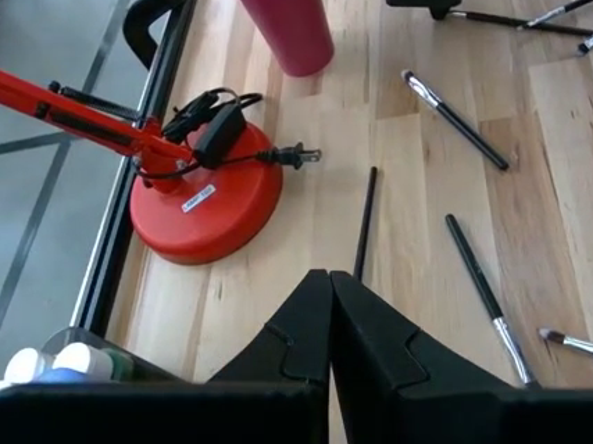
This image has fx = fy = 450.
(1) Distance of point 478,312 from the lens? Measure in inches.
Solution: 11.6 inches
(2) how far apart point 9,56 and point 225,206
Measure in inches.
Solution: 117.3 inches
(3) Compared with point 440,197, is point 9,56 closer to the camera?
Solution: no
